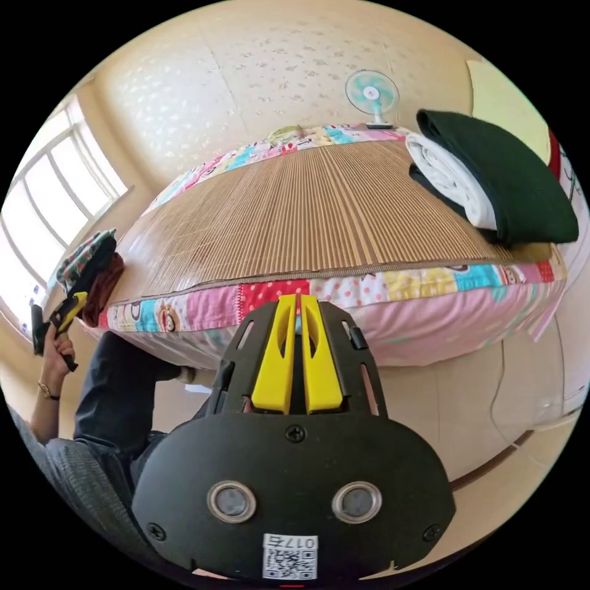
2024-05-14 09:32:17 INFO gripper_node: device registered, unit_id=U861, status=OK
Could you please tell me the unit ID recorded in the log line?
The unit ID in the log line is U861.
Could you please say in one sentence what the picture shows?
A fisheye view shows a black gripper with yellow fingers in front of a bed covered with a brown slatted mat and a colourful sheet, with folded fabrics on it, a fan behind it and a person's hand holding a device on the left.
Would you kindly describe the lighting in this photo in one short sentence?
The room is brightly lit, with daylight coming in through the window on the left.
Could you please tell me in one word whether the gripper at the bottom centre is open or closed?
Closed
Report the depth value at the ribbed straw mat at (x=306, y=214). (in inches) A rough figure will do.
14
